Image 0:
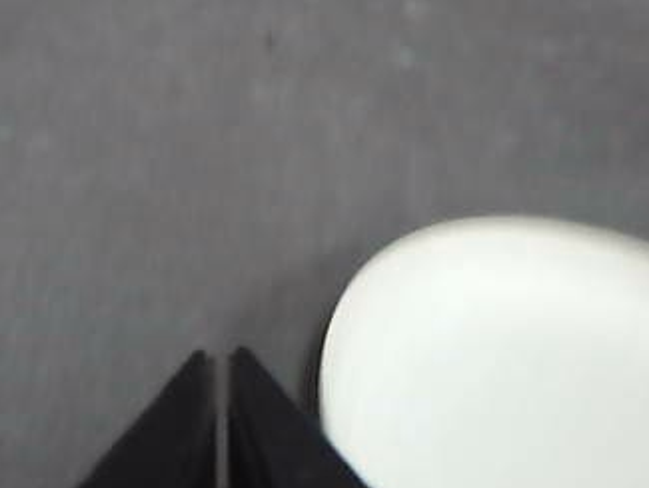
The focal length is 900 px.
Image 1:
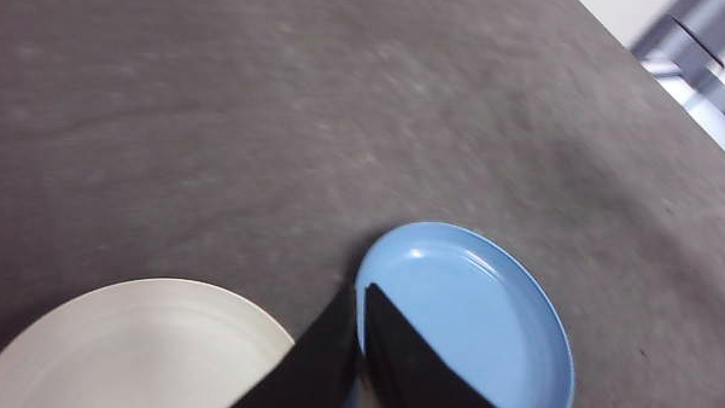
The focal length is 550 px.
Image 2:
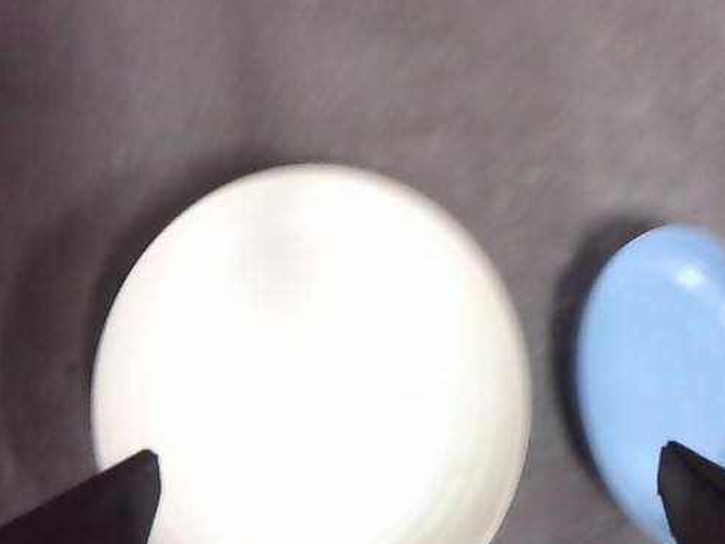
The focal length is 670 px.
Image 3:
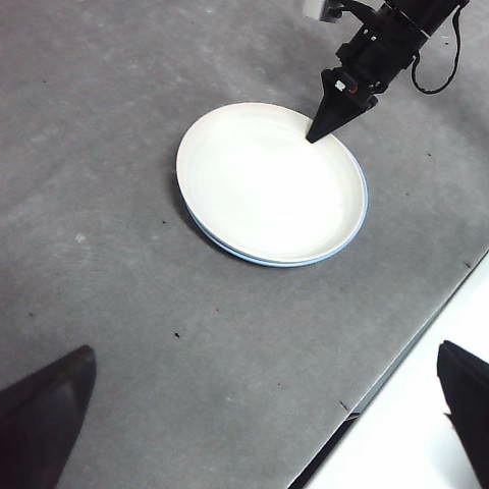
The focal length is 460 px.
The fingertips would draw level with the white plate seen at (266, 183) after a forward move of 39.6cm.
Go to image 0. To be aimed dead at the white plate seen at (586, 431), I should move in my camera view down.
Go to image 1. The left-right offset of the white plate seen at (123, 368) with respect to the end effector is 15.2cm left.
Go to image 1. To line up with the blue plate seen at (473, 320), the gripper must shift right.
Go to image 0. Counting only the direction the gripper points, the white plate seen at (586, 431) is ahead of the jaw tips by 14.4cm.
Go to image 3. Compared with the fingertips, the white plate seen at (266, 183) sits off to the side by 0.3cm left.
